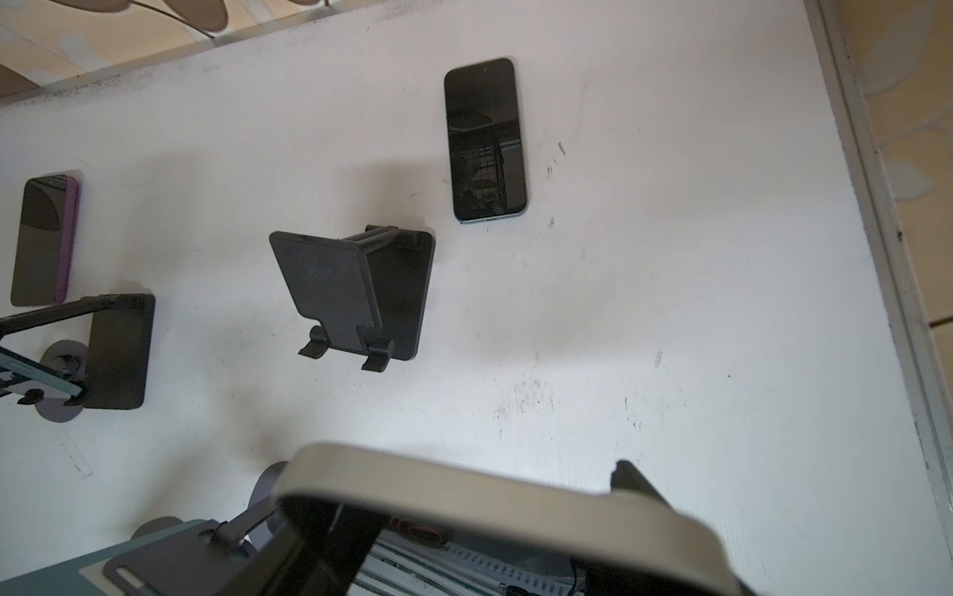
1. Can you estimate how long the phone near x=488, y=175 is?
15.1 centimetres
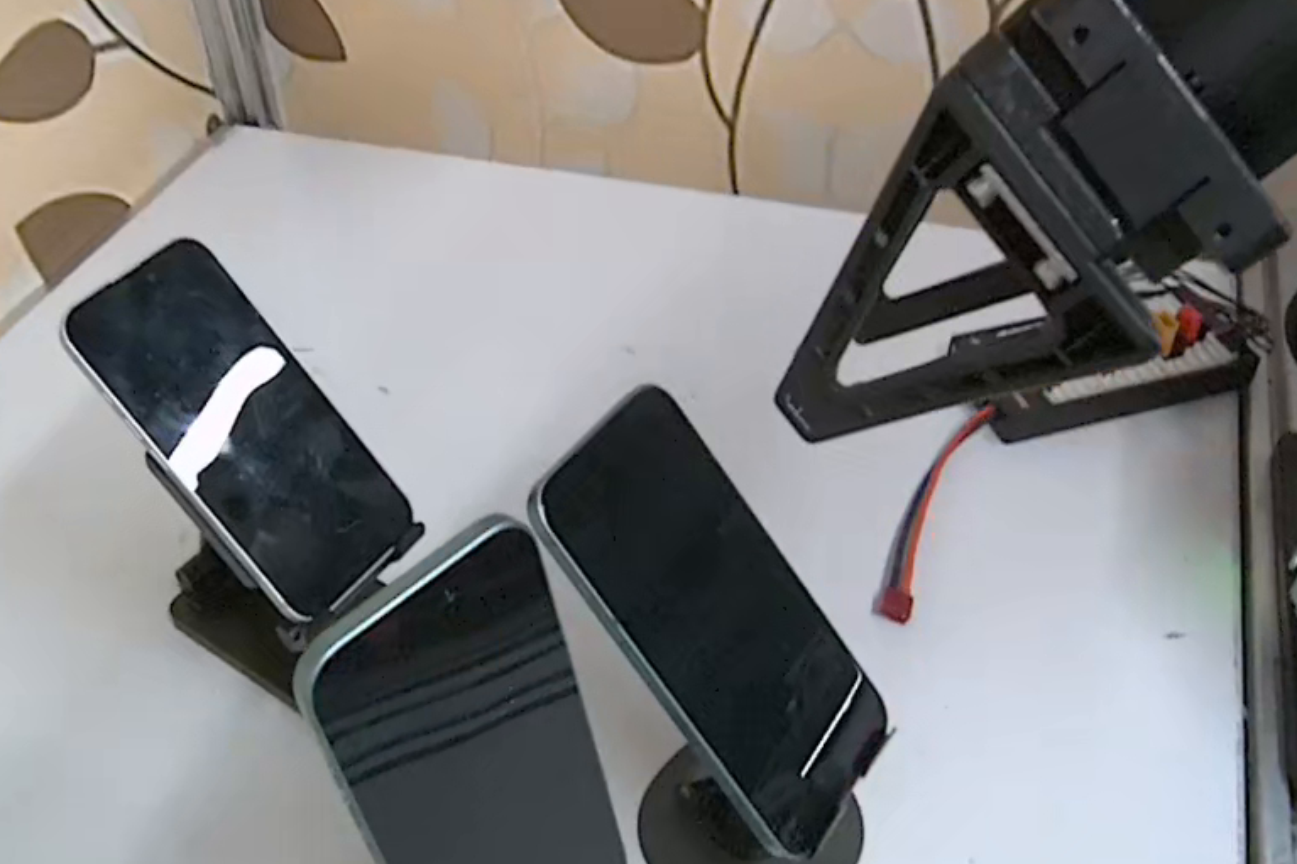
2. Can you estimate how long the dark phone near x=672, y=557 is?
14.5 centimetres
